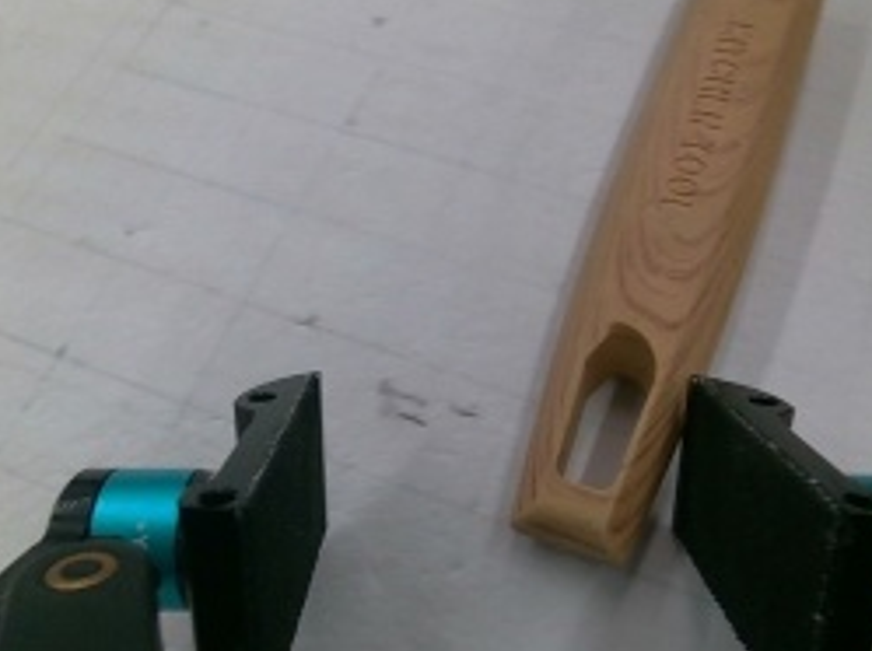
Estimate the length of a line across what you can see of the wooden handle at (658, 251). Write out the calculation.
Physical size ≈ 2.2 cm
Edge pixels: (597, 231), (737, 278)
Size in pixels = √((737 - 597)² + (278 - 231)²) = 148 px
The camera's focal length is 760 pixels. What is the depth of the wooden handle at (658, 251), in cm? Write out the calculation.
Depth = focal length × physical size / size in pixels = 760 × 2.2 / 148 = 11.3 cm
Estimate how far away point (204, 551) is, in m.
0.068
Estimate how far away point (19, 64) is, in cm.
15.2
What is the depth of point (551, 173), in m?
0.137
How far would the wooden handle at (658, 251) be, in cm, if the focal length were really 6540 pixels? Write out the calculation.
Depth = focal length × physical size / size in pixels = 6540 × 2.2 / 148 = 97.2 cm
